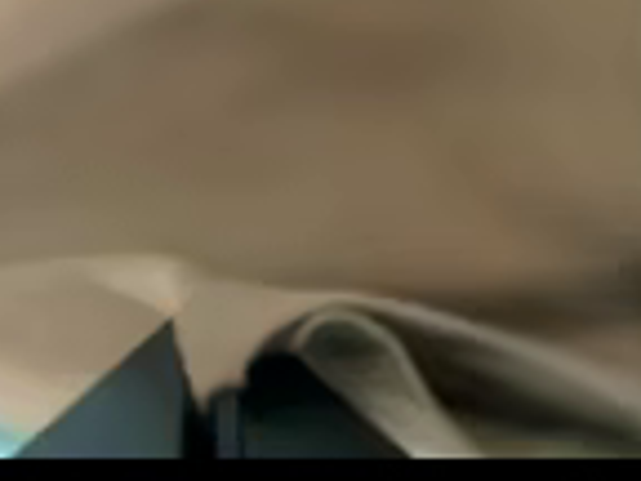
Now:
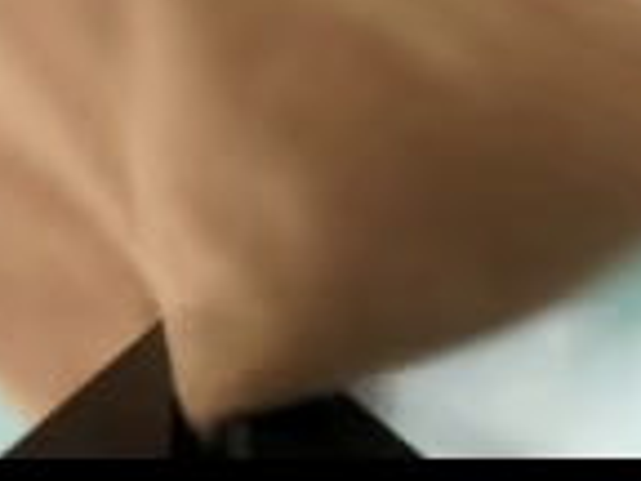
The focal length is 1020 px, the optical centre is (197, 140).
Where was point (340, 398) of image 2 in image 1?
on the gripper
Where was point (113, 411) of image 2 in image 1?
on the gripper
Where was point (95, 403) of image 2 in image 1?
on the gripper
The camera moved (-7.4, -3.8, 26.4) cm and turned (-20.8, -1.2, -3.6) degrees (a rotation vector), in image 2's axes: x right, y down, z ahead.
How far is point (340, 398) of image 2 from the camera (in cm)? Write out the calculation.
In image 1: it moves with the camera, so can't triangulate
Estimated depth ≈ 15.2 cm
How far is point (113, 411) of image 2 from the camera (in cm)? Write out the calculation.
In image 1: it moves with the camera, so can't triangulate
Estimated depth ≈ 14.4 cm
